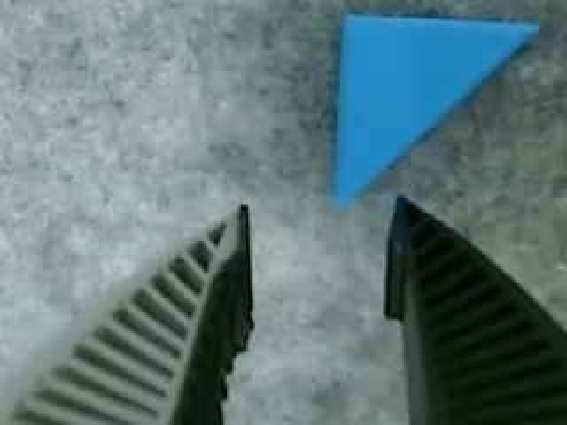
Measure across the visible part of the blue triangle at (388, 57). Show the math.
Real size: about 2.2 cm
Edge pixels: (349, 14), (441, 117)
Size in pixels = sqrt((441 - 349)^2 + (117 - 14)^2) = 138 px
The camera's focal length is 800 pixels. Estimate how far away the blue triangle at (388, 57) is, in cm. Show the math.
Depth = focal length * real size / size in pixels = 800 * 2.2 / 138 = 12.8 cm
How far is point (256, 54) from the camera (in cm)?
13.4
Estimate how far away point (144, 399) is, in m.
0.087
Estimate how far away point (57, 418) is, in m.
0.084
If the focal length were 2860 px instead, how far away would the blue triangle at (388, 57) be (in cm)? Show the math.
Depth = focal length * real size / size in pixels = 2860 * 2.2 / 138 = 45.6 cm
